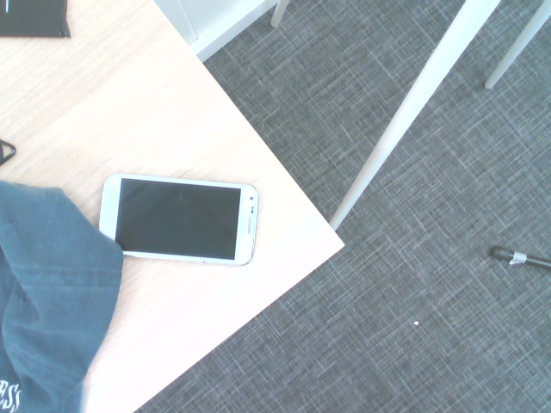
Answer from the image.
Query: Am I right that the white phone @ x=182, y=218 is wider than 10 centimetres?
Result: nope
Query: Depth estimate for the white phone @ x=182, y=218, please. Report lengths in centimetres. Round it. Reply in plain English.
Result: From the viewpoint of this photo, the white phone @ x=182, y=218 is 43 centimetres away.
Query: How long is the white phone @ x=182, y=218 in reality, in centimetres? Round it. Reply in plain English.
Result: The longest visible dimension of the white phone @ x=182, y=218 is 13 centimetres.
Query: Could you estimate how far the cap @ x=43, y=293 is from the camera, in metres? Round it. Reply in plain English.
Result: The camera sees the cap @ x=43, y=293 at a depth of 0.41 metres.
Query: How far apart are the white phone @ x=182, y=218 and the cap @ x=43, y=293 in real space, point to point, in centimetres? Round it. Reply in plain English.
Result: The real-world distance between the white phone @ x=182, y=218 and the cap @ x=43, y=293 is approximately 12 centimetres.
